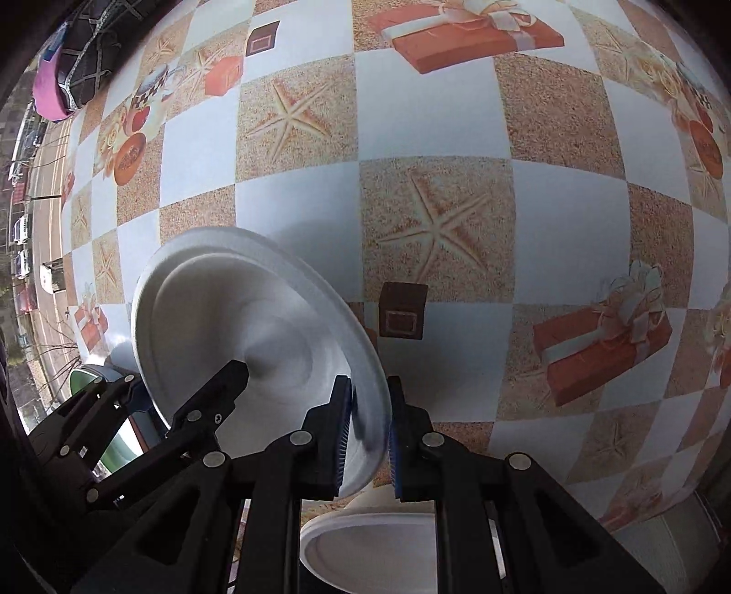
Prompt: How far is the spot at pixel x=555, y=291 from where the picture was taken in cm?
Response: 10.6 cm

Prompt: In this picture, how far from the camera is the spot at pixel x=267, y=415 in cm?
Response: 15.3 cm

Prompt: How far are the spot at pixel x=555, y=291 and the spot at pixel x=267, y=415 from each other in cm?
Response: 16.8 cm

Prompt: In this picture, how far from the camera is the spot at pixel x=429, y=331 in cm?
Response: 12.4 cm

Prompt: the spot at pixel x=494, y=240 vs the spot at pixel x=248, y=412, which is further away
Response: the spot at pixel x=248, y=412

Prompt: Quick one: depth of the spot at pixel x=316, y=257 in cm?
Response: 12.5 cm

